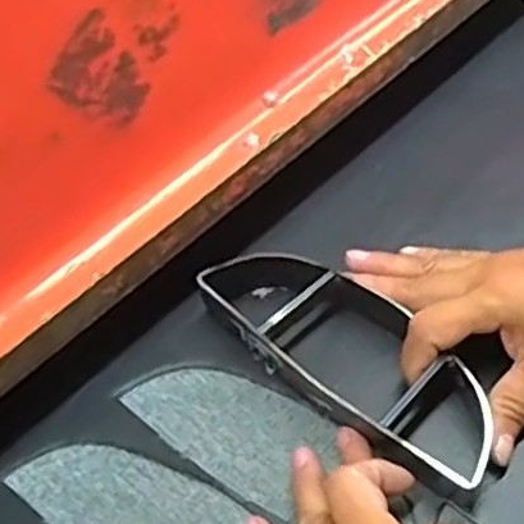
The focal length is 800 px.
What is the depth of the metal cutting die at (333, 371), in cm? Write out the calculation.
Opposite edges: (202, 271), (482, 485)
Actual size ≈ 18.9 cm
Size in pixels = √((482 - 202)² + (485 - 271)²) = 352 px
Depth = focal length · actual size / size in pixels = 800 · 18.9 / 352 = 43.0 cm
